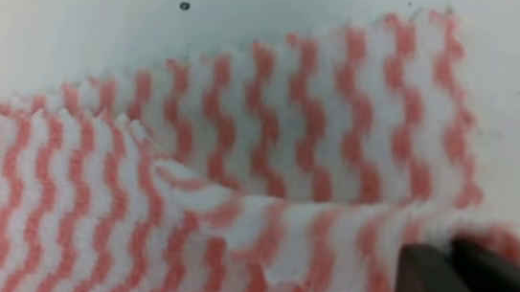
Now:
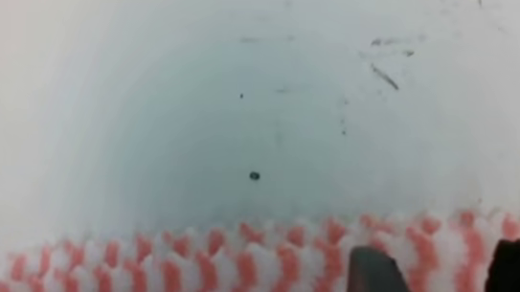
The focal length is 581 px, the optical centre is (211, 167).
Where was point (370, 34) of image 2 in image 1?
out of view
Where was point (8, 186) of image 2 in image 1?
out of view
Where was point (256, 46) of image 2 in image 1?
out of view
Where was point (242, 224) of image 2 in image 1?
[169, 59]
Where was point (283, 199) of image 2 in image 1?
[209, 30]
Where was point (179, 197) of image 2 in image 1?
[105, 42]
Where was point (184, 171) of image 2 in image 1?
[108, 16]
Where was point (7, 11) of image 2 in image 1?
out of view
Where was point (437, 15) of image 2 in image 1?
out of view
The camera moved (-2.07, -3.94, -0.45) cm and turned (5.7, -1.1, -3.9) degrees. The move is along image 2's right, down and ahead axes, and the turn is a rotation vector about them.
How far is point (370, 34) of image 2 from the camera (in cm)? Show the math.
Same point in image 1: out of view, so can't triangulate
Depth ≈ 22.3 cm
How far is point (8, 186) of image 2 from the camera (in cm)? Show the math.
Same point in image 1: out of view, so can't triangulate
Depth ≈ 25.7 cm
